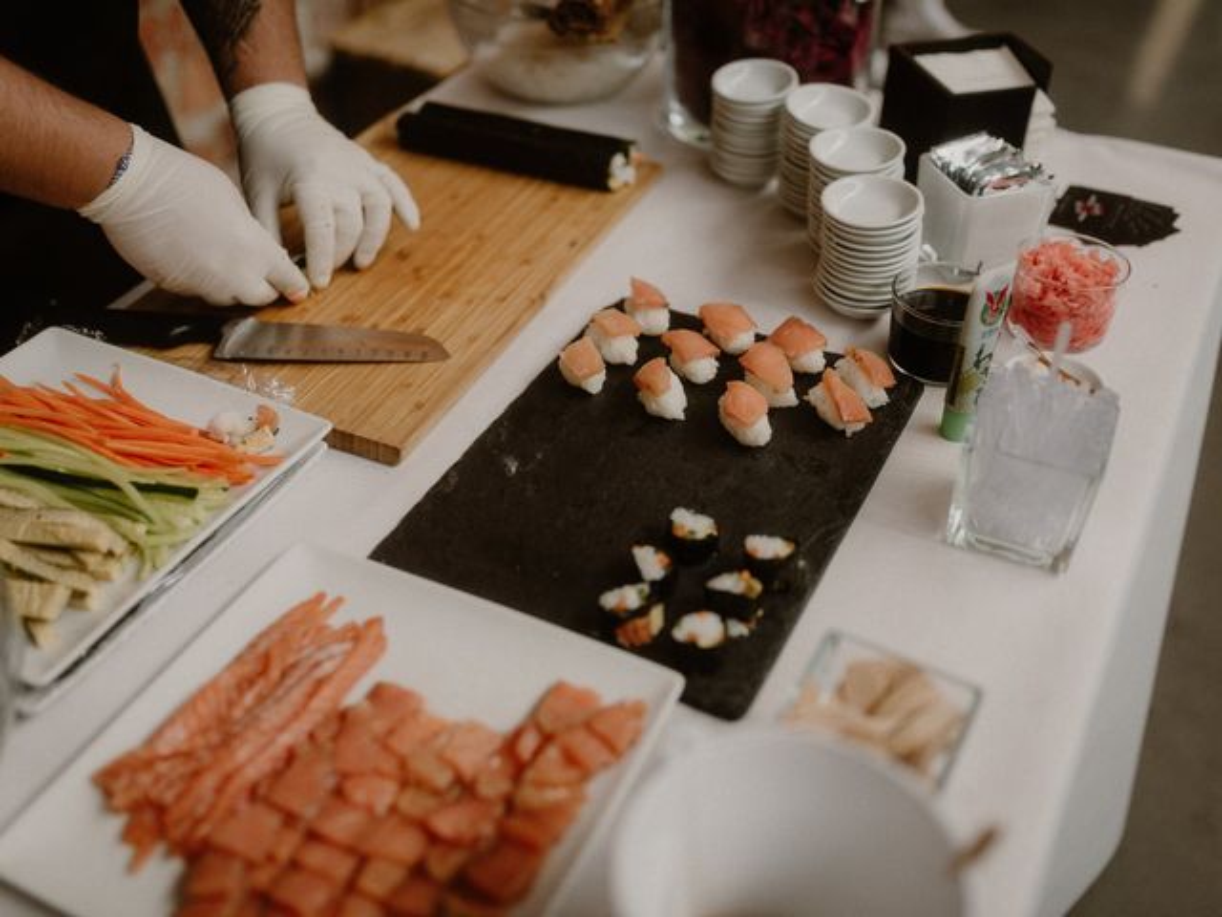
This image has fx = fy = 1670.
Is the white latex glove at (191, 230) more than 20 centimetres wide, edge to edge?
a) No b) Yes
a) No
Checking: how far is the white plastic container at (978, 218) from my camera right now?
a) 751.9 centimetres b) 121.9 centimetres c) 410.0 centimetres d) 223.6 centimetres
b) 121.9 centimetres
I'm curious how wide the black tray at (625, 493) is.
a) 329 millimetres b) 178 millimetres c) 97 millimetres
a) 329 millimetres
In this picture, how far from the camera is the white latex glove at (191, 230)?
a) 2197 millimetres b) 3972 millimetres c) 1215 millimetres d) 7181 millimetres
c) 1215 millimetres
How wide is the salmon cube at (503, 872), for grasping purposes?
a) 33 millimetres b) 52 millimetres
a) 33 millimetres
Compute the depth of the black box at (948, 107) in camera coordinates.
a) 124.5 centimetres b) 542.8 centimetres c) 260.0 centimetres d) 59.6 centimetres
a) 124.5 centimetres
